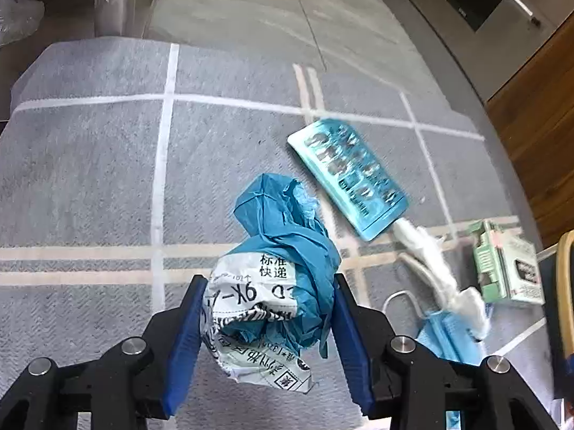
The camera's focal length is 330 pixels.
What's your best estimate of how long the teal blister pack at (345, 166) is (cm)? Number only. 9.9
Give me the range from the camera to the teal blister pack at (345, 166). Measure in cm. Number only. 24.4
